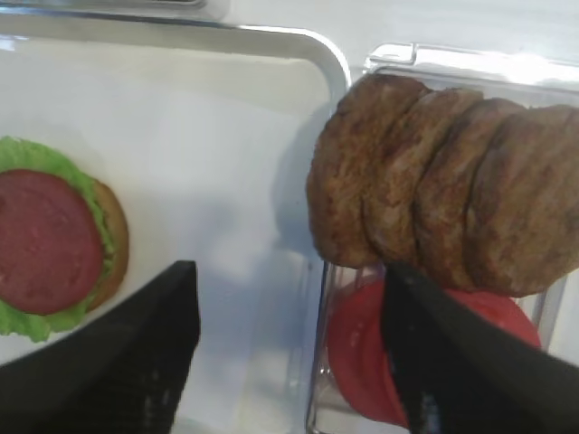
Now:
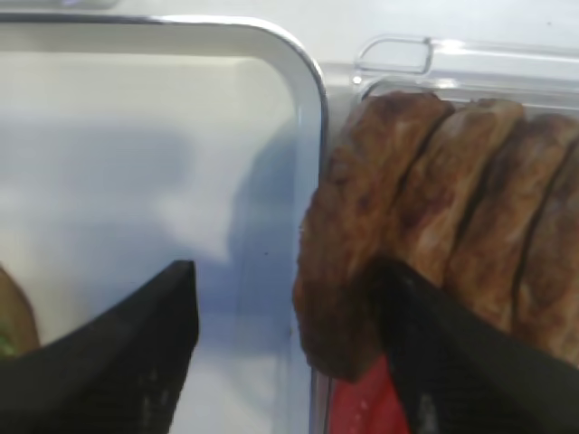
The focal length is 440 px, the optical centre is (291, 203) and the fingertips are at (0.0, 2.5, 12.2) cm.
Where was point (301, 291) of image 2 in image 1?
[311, 181]
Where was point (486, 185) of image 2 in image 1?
[447, 139]
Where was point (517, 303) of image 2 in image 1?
[466, 223]
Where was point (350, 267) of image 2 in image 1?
[343, 165]
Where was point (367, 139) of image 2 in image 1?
[362, 91]
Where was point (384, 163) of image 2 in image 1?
[370, 105]
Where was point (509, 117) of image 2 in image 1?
[470, 98]
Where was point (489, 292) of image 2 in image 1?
[441, 207]
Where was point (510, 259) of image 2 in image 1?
[457, 185]
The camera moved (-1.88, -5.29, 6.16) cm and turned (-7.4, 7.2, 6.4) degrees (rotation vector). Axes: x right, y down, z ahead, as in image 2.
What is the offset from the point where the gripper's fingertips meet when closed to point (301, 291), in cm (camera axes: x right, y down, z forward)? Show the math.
In image 1: (311, 181)
Lens distortion: small
With the camera's turn undone = (311, 181) rotated by (7.4, -7.2, -6.4) degrees = (250, 124)
Disparity in y = 124 − 291 = -167 px
Pixels from centre = 124 − 203 = -79 px
Depth = (focal length × move down − pixels from centre × move ahead) / disparity = (440 × (-5.29) − (-79) × 6.16) / (-167) = (-2327.6 − (-486.64)) / (-167) = -1840.96 / (-167) = 11.0 cm
Right of the camera = (x − centre x) × depth / focal length = (301 − 291) × 11.0 / 440 = 0.2 cm
Down from the camera = (y − centre y) × depth / focal length = (291 − 203) × 11.0 / 440 = 2.2 cm
From the fingertips = (right, down, depth) − fingertips = (0.2, 2.2, 11.0) − (0.0, 2.5, 12.2) = (0.2, -0.3, -1.2) cm
Would closing now pinch that exact spot? yes
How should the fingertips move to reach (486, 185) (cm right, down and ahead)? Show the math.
In image 1: (447, 139)
Lens distortion: small
With the camera's turn undone = (447, 139) rotated by (7.4, -7.2, -6.4) degrees = (380, 69)
Disparity in y = 69 − 185 = -116 px
Pixels from centre = 69 − 203 = -134 px
Depth = (focal length × move down − pixels from centre × move ahead) / disparity = (440 × (-5.29) − (-134) × 6.16) / (-116) = (-2327.6 − (-825.44)) / (-116) = -1502.16 / (-116) = 12.9 cm
Right of the camera = (x − centre x) × depth / focal length = (486 − 291) × 12.9 / 440 = 5.7 cm
Down from the camera = (y − centre y) × depth / focal length = (185 − 203) × 12.9 / 440 = -0.5 cm
From the fingertips = (right, down, depth) − fingertips = (5.7, -0.5, 12.9) − (0.0, 2.5, 12.2) = (5.7, -3.0, 0.7) cm
Would closing now pinch that exact spot? no
